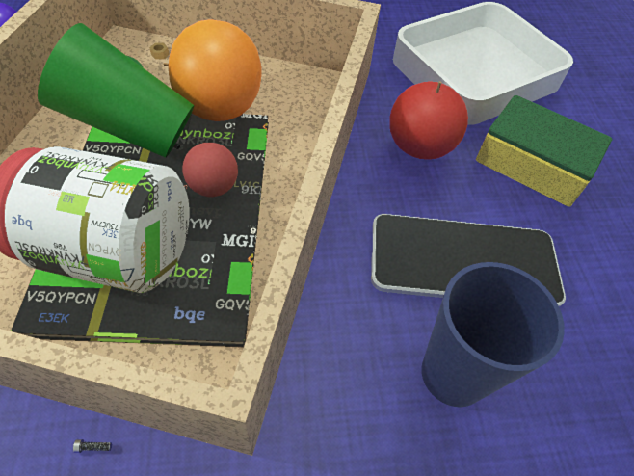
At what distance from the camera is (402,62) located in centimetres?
53.2

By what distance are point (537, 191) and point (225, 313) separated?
295 mm

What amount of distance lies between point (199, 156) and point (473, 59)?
346mm

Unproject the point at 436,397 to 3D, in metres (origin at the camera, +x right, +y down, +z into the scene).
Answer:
(0.081, 0.107, 0.332)

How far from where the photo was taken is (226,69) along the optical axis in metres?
0.398

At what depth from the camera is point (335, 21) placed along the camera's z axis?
0.485 meters

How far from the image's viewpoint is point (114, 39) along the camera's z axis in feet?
1.763

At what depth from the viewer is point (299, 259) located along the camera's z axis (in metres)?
0.309

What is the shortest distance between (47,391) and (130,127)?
0.646 feet

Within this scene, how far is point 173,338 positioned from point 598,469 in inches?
11.33

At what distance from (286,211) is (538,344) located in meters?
0.218

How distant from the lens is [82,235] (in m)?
0.290

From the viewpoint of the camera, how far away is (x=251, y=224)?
0.393 m

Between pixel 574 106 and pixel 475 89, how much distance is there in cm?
10.5

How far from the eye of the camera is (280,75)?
1.703 feet

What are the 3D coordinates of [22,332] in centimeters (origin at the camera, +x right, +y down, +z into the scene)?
(-19.6, 6.3, 33.1)

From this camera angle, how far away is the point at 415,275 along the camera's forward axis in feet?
1.248

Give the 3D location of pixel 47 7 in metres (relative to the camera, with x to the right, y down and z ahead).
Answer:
(-0.241, -0.207, 0.449)
